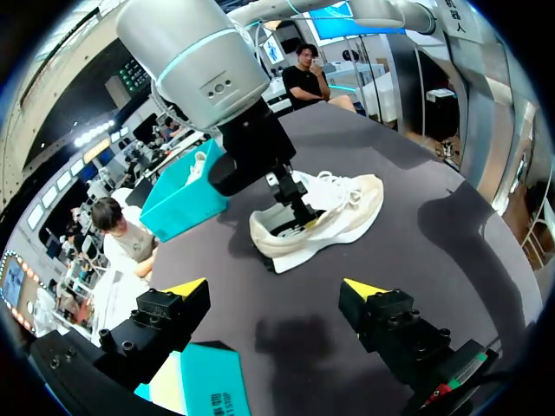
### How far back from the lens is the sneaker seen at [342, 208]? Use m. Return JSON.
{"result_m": 0.301}

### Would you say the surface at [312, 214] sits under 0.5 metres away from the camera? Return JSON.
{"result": true}

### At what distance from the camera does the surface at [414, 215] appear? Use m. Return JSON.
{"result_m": 0.299}

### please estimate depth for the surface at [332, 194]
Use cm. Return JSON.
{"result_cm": 28.6}

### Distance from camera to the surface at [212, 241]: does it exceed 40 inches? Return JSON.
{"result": false}

